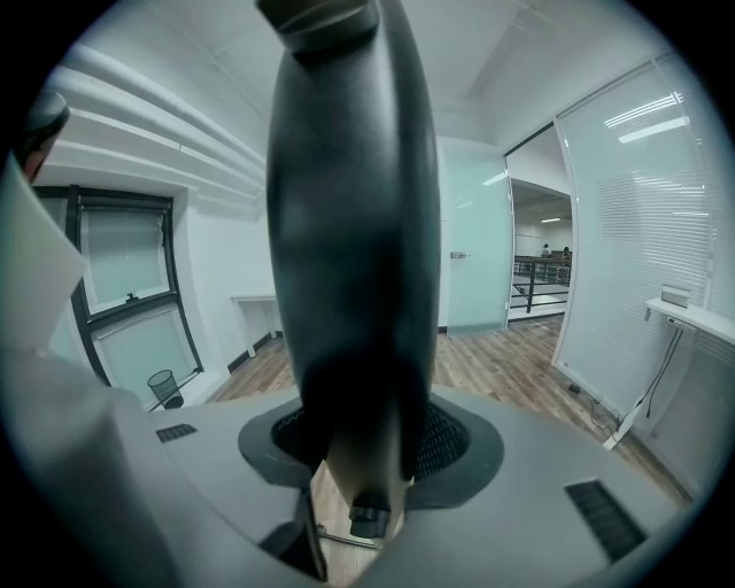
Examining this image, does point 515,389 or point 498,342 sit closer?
point 515,389

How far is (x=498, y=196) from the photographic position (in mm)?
1662

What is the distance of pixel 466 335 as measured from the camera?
2.034 metres

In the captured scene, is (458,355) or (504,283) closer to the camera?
(458,355)

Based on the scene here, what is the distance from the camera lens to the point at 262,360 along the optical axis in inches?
68.77

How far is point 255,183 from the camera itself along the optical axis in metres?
1.652

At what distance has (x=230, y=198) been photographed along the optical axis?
1.483 meters

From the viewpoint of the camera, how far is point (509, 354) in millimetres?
1501

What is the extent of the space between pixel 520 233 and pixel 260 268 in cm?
372.7

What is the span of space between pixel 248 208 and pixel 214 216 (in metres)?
0.559

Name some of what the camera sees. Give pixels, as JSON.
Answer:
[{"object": "dark frame bar", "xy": [349, 231]}]

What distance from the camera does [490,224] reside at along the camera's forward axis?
1.749 meters

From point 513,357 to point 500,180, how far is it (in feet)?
6.803

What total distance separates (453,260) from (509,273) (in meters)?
0.833

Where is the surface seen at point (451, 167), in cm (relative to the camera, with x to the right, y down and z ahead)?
(97.1, -149.0, 164.0)

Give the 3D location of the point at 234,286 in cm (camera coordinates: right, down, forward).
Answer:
(-147.9, -9.4, 165.0)

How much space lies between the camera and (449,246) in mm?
1856

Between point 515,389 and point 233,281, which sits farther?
point 233,281
